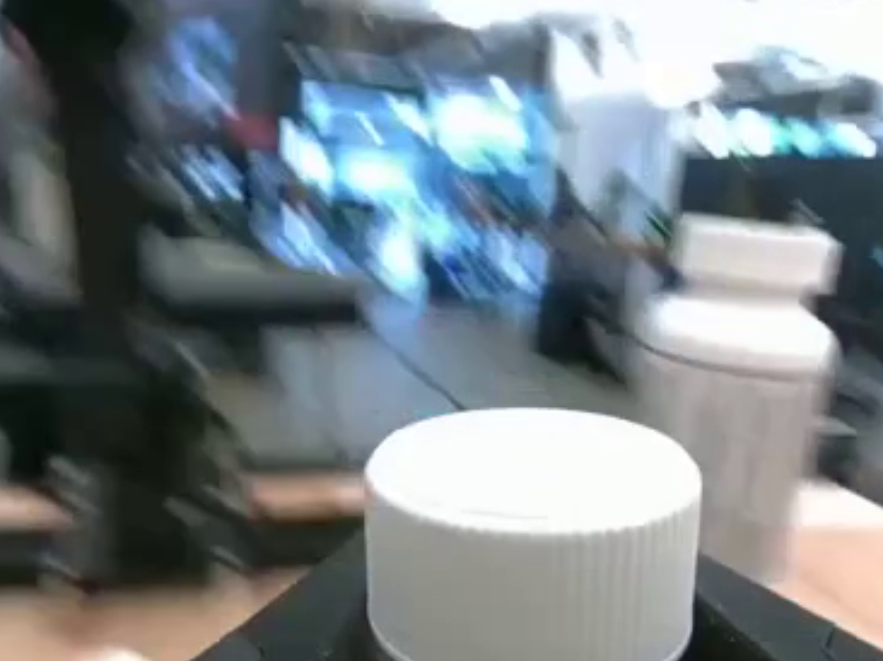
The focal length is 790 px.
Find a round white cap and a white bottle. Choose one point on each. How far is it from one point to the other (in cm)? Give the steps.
Round white cap: at (732, 252), depth ≈ 26.3 cm
White bottle: at (732, 351), depth ≈ 25.8 cm
Offset in the image plane ≈ 3.4 cm
Depth offset = 26.3 − 25.8 = 0.5 cm
Straight-line distance = √(offset in the image plane² + depth offset²) = √(3.4² + 0.5²) = 3.4 cm
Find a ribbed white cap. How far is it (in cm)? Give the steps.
Pixel: (534, 502)
Edge pixels: (370, 569), (693, 569)
Apparent size = 693 − 370 = 323 px
Physical size ≈ 3.1 cm
Distance = focal length × physical size ÷ apparent size = 790 × 3.1 ÷ 323 = 7.6 cm
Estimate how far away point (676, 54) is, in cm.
461.5
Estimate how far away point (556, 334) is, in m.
5.072
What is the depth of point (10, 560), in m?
0.520
